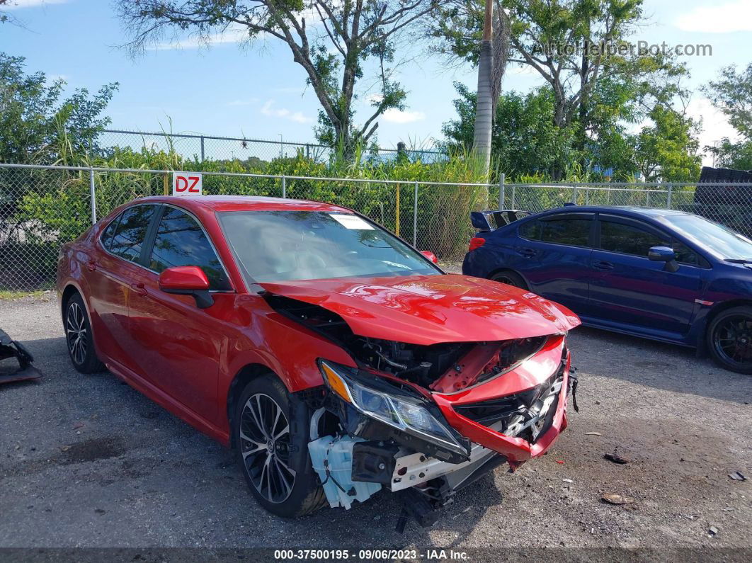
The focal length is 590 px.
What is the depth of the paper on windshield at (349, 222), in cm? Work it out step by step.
Edge pixels: (329, 214), (374, 229)
True size ≈ 36.0 cm
Size in the image = sqrt((374 - 329)^2 + (229 - 214)^2) = 47 px
Distance from the camera = focal length * true size / size in the image = 590 * 36.0 / 47 = 451.9 cm
